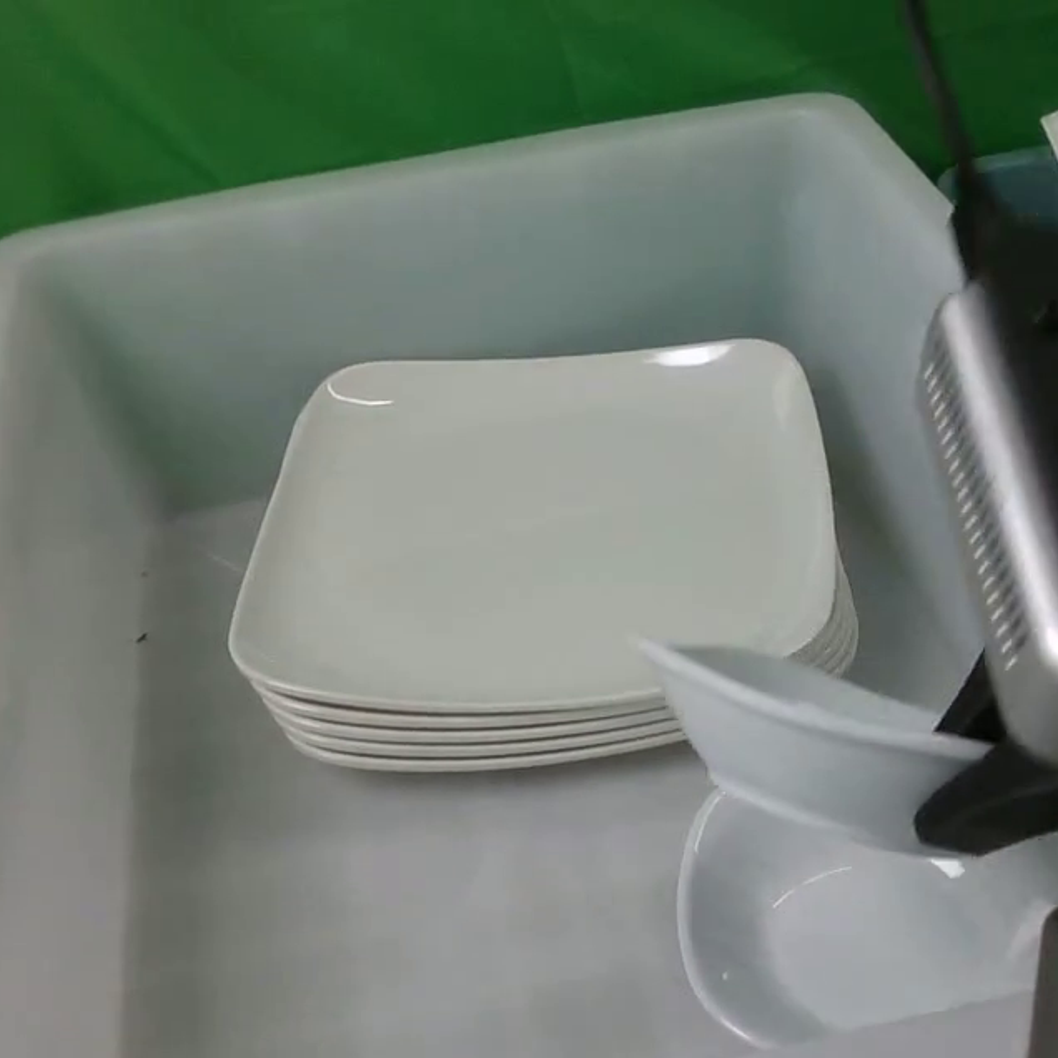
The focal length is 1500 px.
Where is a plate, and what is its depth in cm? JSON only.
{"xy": [538, 509], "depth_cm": 66.5}
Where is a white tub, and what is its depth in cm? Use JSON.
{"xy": [205, 959], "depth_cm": 54.5}
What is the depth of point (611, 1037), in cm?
49.7
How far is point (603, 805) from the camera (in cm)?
57.7
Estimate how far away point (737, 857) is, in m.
0.52
